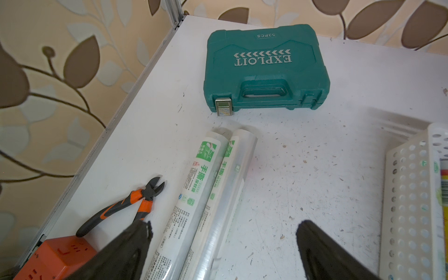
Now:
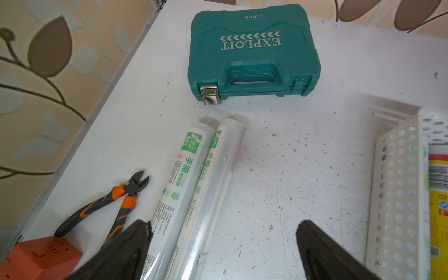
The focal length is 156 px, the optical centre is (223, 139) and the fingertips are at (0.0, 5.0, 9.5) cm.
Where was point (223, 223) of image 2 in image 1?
[234, 230]
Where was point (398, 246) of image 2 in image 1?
[412, 260]
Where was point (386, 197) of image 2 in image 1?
[398, 211]
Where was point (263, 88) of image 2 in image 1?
[274, 102]
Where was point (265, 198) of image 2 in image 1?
[276, 207]
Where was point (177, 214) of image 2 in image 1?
[192, 219]
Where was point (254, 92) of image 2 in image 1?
[265, 105]
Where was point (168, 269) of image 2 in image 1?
[182, 272]
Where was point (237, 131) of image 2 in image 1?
[250, 141]
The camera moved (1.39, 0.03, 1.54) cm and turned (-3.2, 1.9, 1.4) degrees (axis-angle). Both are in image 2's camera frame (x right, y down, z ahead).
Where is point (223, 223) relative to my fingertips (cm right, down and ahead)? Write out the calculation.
Same point in image 1: (234, 230)
Lens distortion: small
With the camera's turn undone = (234, 230) rotated by (3.2, -1.9, -1.4) degrees = (231, 218)
Parallax in x = 231 - 223 = 8 px, too small to triangulate
Depth ≈ 25.7 cm
Right of the camera ≈ -0.1 cm
Down from the camera ≈ 13.0 cm
Offset = (right, down, depth) - fingertips = (-0.1, 13.0, 25.7) - (0.0, 5.0, 9.5) = (-0.1, 8.0, 16.2) cm
Between the fingers? no
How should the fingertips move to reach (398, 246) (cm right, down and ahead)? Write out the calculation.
Same point in image 1: (412, 260)
Lens distortion: small
With the camera's turn undone = (412, 260) rotated by (3.2, -1.9, -1.4) degrees = (395, 238)
Parallax in y = 238 - 246 = -8 px, too small to triangulate
Depth ≈ 18.7 cm
Right of the camera ≈ 21.0 cm
Down from the camera ≈ 12.0 cm
Offset = (right, down, depth) - fingertips = (21.0, 12.0, 18.7) - (0.0, 5.0, 9.5) = (21.0, 7.0, 9.2) cm
Between the fingers? no
